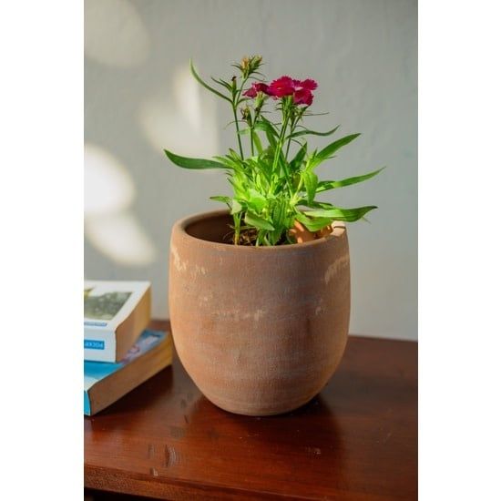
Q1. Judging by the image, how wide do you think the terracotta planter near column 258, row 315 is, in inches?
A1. About 7.4 in.

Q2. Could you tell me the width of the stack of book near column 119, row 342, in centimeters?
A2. About 12.5 cm.

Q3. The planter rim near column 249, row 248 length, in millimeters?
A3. About 155 mm.

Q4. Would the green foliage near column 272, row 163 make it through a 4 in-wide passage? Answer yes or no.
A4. No.

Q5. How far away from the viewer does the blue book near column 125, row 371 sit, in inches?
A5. About 40.2 in.

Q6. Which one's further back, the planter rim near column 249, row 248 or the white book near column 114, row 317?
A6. The white book.

